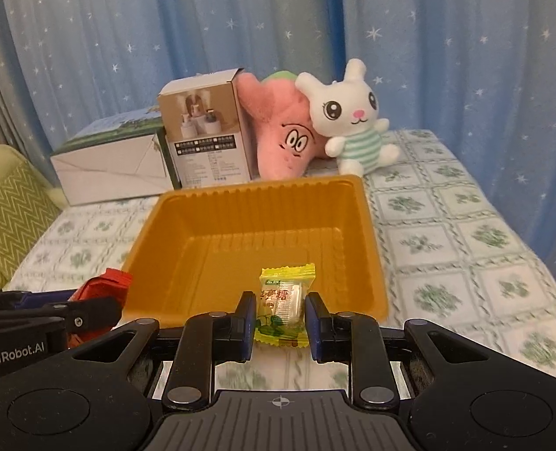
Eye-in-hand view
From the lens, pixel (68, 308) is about 0.139 meters away.
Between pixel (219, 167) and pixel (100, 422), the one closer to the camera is pixel (100, 422).
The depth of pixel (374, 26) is 0.545 meters.
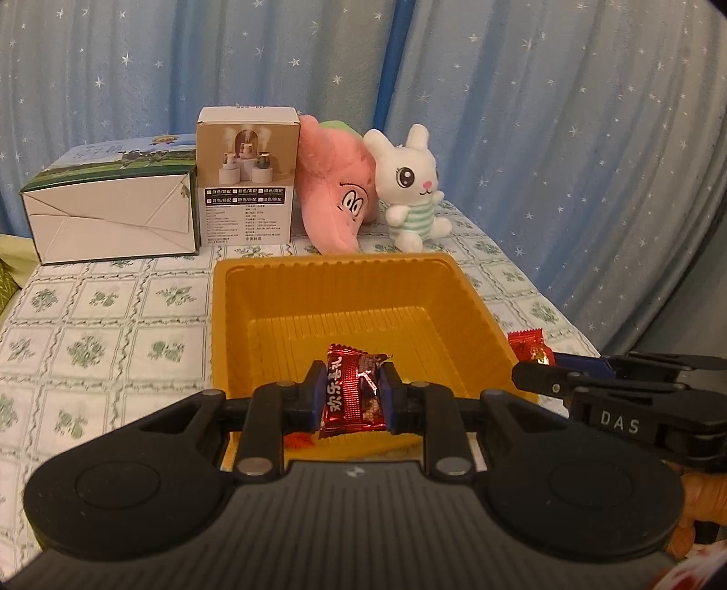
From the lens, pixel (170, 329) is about 0.327 meters away.
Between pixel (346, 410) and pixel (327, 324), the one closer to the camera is pixel (346, 410).
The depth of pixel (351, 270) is 0.363 meters.
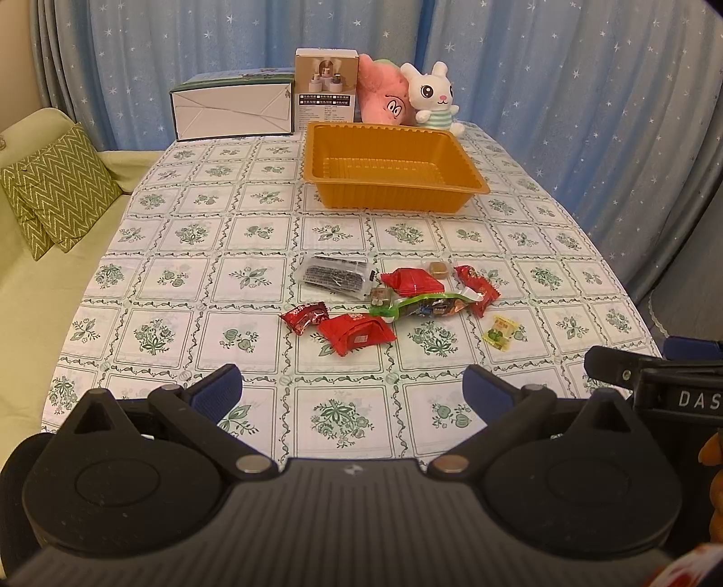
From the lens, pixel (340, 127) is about 0.556 meters away.
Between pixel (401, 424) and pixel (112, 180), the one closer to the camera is pixel (401, 424).
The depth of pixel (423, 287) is 0.349 meters.
